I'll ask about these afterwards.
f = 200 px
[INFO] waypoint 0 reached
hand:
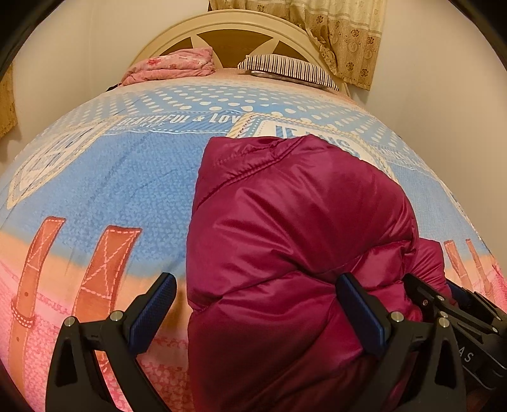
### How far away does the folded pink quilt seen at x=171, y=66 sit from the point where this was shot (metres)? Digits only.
0.780

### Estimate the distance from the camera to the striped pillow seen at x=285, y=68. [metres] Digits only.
0.920

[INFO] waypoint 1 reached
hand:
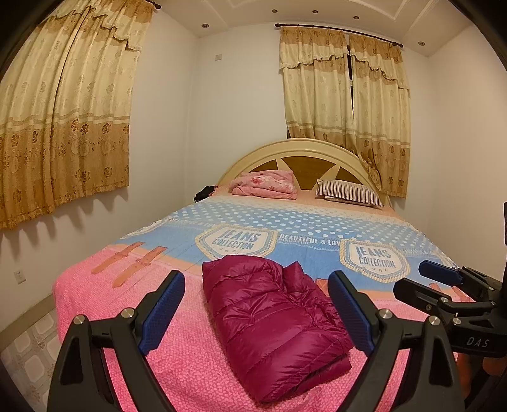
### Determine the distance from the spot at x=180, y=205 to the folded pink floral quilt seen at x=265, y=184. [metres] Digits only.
1.195

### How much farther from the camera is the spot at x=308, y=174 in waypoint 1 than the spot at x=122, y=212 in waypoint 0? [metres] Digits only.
1.724

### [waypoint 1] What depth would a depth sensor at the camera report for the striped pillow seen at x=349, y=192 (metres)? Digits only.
1.545

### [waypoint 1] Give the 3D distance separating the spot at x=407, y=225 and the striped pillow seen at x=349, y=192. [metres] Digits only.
0.605

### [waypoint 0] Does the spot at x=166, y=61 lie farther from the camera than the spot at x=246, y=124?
Yes

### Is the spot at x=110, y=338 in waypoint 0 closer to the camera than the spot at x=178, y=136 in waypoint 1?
Yes

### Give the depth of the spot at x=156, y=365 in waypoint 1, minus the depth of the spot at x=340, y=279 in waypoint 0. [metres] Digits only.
0.124

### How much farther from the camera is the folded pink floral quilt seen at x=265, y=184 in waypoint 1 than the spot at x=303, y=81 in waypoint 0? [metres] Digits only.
0.636

